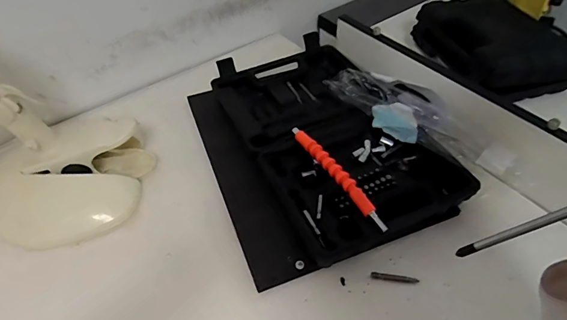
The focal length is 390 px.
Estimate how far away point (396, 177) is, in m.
0.49
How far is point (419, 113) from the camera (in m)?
0.47
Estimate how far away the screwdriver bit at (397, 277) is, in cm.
40.8
